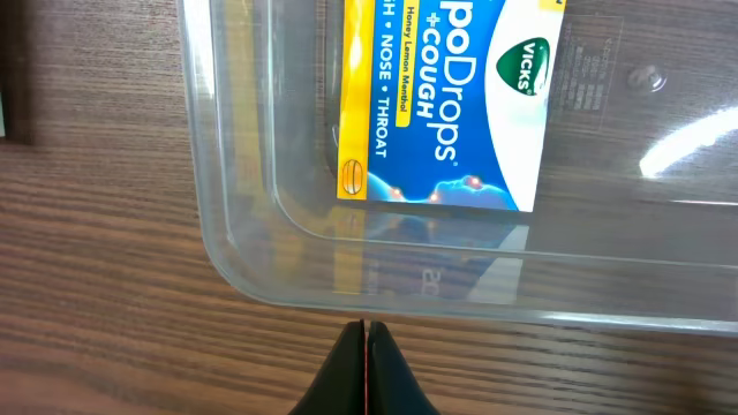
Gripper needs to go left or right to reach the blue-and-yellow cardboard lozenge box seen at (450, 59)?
Right
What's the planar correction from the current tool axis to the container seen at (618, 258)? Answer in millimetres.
Right: 126 millimetres / down: 33 millimetres
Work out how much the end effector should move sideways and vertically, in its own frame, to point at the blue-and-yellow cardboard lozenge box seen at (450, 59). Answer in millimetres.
Right: 30 millimetres / up: 61 millimetres
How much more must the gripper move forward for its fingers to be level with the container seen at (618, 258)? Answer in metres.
0.087 metres
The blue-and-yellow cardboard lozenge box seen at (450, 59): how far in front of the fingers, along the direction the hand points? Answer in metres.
0.077 metres
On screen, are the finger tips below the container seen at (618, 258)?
Yes
